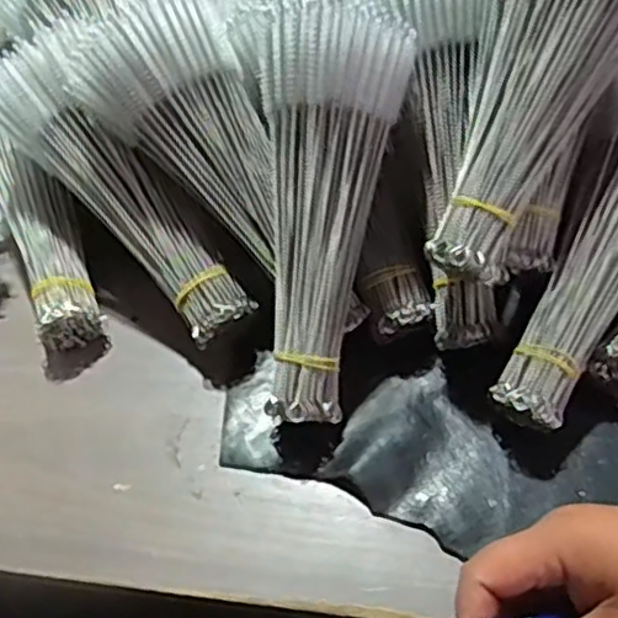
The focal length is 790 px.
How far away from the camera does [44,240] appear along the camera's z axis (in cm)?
56.4

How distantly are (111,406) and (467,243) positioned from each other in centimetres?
25.4

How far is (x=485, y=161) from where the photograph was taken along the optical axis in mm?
453

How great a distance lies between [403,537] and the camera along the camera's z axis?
43.7cm

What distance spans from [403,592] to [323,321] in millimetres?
162

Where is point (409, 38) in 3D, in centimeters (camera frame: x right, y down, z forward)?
(6.0, -15.8, 48.0)

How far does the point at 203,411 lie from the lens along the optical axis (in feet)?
1.68

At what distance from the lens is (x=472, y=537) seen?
1.410ft

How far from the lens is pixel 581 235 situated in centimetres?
46.6

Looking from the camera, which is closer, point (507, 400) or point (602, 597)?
point (602, 597)

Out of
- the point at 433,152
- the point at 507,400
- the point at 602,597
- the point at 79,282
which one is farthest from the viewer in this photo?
the point at 79,282

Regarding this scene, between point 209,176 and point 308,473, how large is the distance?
0.19 meters

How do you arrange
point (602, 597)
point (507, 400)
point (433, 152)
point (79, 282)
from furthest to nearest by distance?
point (79, 282)
point (433, 152)
point (507, 400)
point (602, 597)

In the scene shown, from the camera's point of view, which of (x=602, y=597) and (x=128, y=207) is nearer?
(x=602, y=597)

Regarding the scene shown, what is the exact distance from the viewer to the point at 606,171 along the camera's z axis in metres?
0.47

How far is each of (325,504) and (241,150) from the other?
0.734ft

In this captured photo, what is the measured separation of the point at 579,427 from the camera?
18.10 inches

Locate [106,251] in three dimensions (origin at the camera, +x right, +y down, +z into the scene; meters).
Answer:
(-0.147, -0.039, 0.591)

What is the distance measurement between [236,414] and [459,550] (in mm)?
166

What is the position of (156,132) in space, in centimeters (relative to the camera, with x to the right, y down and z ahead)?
(-9.3, -10.7, 50.6)

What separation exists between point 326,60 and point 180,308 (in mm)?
182

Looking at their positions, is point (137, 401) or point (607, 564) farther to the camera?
point (137, 401)

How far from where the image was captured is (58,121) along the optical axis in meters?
0.54
